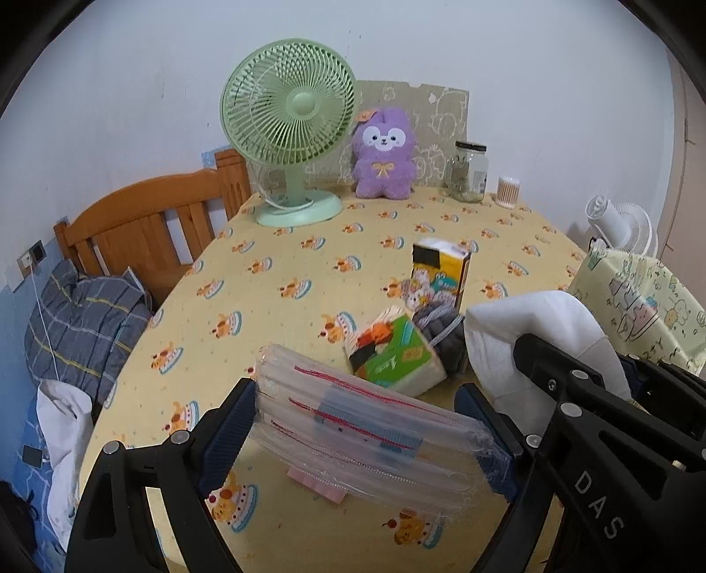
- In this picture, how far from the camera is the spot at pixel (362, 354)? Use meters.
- 0.194 meters.
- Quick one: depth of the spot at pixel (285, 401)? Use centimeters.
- 10.0 centimeters.
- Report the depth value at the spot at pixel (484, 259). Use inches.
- 13.8 inches.
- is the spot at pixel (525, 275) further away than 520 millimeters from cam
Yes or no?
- No.
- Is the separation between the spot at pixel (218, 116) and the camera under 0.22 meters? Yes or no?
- No.
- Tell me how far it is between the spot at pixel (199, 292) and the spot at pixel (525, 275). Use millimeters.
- 432 millimeters.
